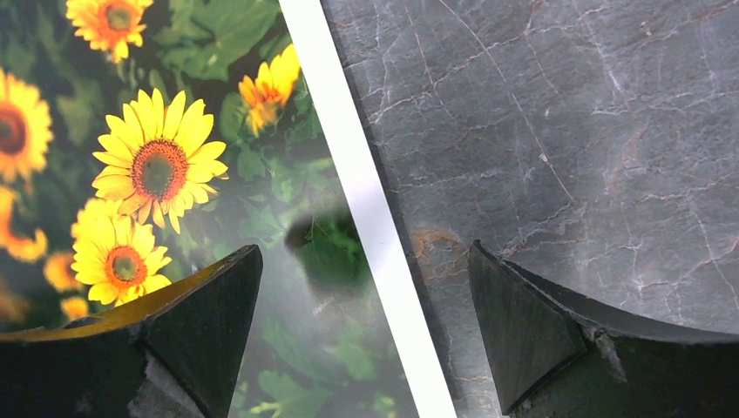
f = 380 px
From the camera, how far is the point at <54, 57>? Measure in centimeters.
18.2 centimeters.
